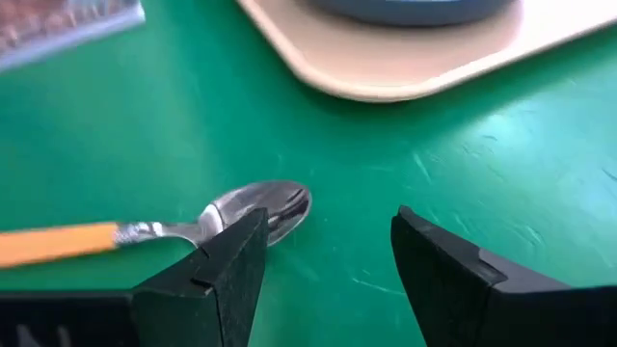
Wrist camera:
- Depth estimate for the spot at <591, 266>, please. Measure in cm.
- 14.7cm
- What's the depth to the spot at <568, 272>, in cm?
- 14.6cm
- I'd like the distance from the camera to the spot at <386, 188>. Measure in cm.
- 17.7cm
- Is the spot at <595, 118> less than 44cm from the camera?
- yes
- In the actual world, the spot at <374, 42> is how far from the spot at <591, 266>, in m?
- 0.197m
